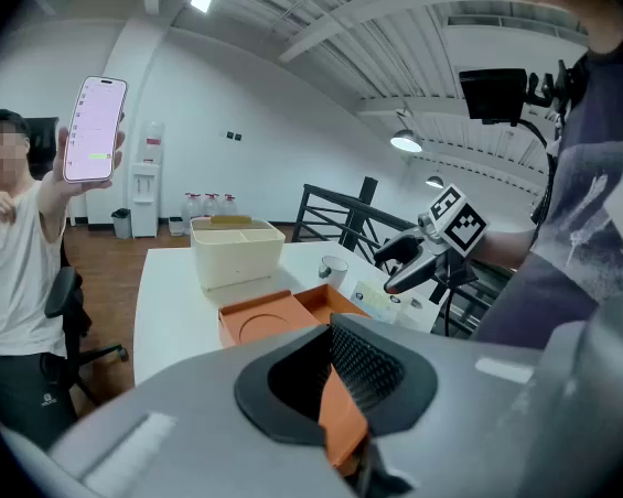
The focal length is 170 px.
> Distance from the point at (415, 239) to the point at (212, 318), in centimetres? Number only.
41.4
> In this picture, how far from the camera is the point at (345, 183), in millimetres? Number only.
3154
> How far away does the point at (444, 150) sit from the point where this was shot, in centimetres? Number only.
274.1
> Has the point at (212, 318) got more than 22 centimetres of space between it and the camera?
yep
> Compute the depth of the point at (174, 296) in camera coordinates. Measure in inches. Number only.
11.6
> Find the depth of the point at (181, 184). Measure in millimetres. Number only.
1743
